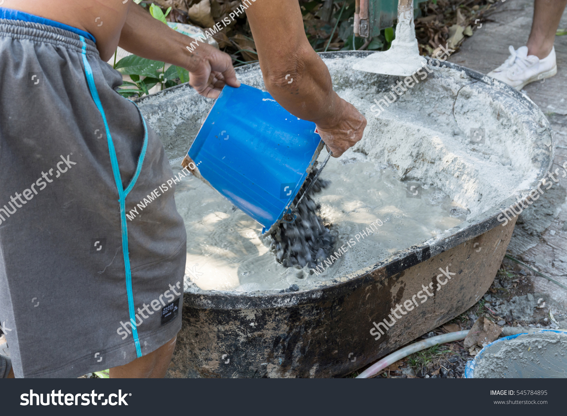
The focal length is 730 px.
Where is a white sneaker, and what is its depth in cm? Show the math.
Position in the image: (524, 68)
Edges: (487, 74), (555, 63)
Size in the image = sqrt((555 - 487)^2 + (74 - 63)^2) = 69 px
Real size: about 24.0 cm
Distance from the camera = focal length * real size / size in the image = 730 * 24.0 / 69 = 253.9 cm
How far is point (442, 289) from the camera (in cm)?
175.8
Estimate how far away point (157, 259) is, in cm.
142.5
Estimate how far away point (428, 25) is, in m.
3.142
